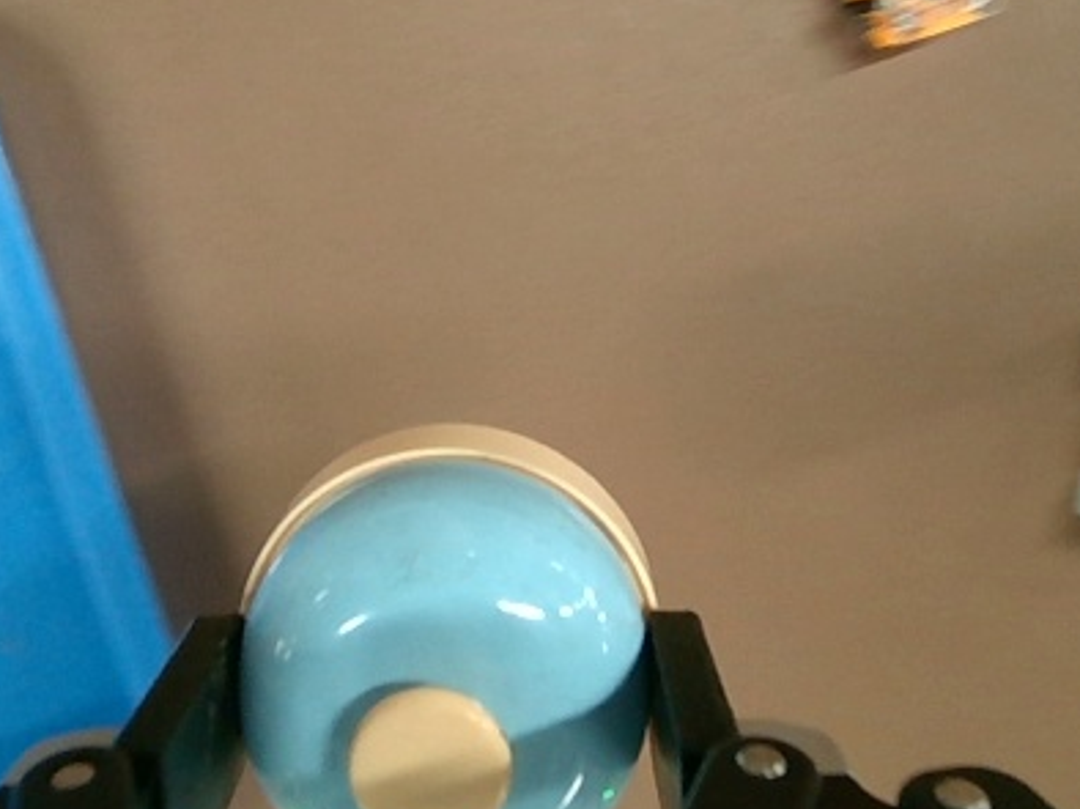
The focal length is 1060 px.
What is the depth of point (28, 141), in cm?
30.8
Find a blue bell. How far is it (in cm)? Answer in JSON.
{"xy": [445, 695], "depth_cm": 12.6}
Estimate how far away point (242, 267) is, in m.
0.318
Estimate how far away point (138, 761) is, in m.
0.118
